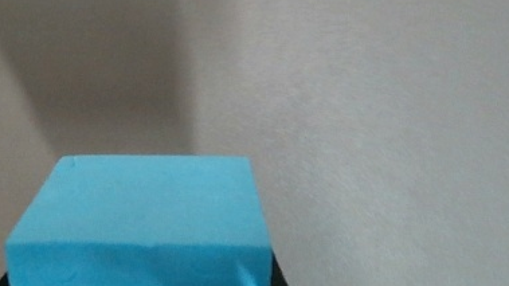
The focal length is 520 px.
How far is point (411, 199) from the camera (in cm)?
24.5
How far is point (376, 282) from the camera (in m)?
0.26
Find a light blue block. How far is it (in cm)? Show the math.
Pixel: (140, 255)
Edges: (8, 275), (269, 275)
Size in the image = 269 − 8 = 261 px
Real size ≈ 6.0 cm
Distance from the camera = focal length × real size ÷ size in the image = 520 × 6.0 ÷ 261 = 12.0 cm
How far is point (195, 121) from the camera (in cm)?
23.7
